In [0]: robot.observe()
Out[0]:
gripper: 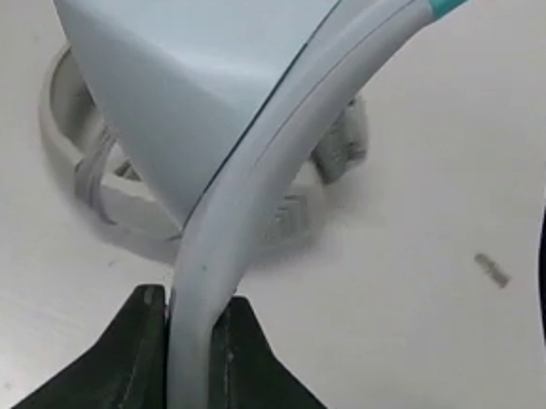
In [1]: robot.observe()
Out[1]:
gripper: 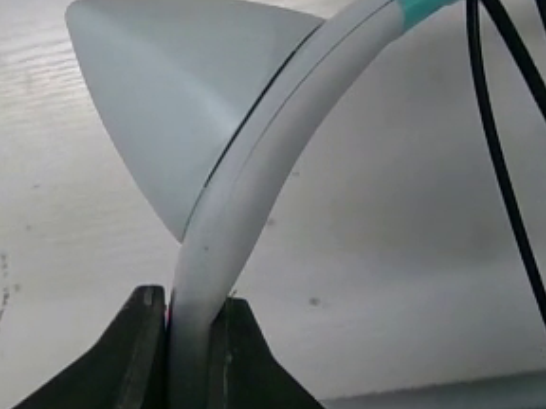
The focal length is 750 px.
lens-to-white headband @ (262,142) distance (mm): 128
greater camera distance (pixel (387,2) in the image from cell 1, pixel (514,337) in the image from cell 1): pixel (514,337) in the image from cell 1
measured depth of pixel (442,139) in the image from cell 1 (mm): 302
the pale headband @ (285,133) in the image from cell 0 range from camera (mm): 119
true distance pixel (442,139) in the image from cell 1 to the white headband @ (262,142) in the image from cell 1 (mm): 188
